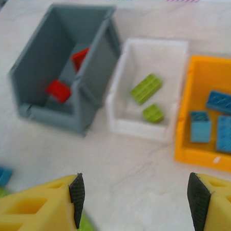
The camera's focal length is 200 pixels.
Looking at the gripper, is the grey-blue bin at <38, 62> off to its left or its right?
Looks like left.
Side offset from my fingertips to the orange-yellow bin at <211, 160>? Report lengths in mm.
120 mm to the right, more or less.
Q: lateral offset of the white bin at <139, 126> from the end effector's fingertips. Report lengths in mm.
11 mm to the right.
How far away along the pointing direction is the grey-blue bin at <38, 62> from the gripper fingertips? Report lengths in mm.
The grey-blue bin at <38, 62> is 350 mm ahead.
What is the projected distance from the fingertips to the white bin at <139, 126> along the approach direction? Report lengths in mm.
235 mm or so.
